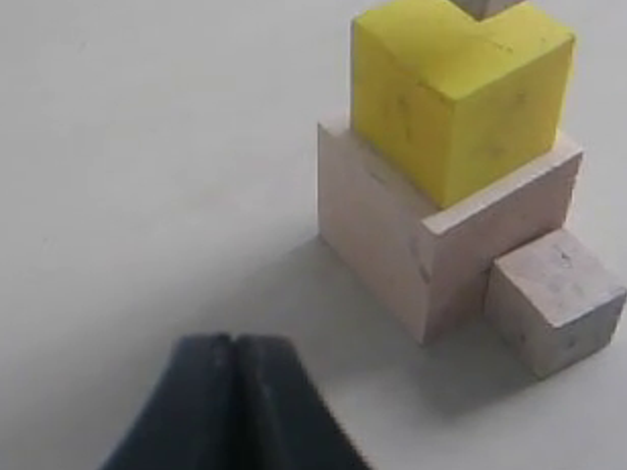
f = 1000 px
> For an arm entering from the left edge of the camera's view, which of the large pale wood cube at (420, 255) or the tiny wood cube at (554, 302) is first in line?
the large pale wood cube
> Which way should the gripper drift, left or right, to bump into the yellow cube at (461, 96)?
right
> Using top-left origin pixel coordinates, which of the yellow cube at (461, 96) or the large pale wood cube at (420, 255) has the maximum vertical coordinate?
the large pale wood cube
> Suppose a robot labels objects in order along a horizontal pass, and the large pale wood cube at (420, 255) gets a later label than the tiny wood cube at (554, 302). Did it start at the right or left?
right
